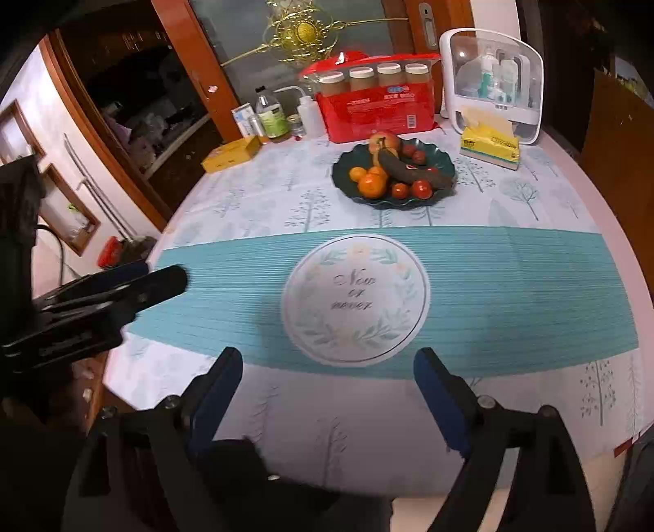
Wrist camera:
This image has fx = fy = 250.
Input: How long would a straight line from the dark overripe banana at column 408, row 172 to the dark green plate at column 345, row 167 be? Round it. Reply in plain English.
Output: Estimated: 16 cm.
Input: Of the two, the dark overripe banana at column 408, row 172 and the dark green plate at column 345, row 167, which one is farther back? Reply in plain English.
Output: Probably the dark green plate.
Input: Tell me if the point at column 332, row 218 is beyond 63 cm from the camera. Return a boolean.
Output: False
Input: distance from camera to the point at column 507, row 455? Round it. Reply in plain English.
Output: I'd estimate 17 cm.
Input: If I'm looking through this camera, how far away is the point at column 482, row 134? Round it. Reply in plain English.
Output: It's roughly 38 cm from the lens.
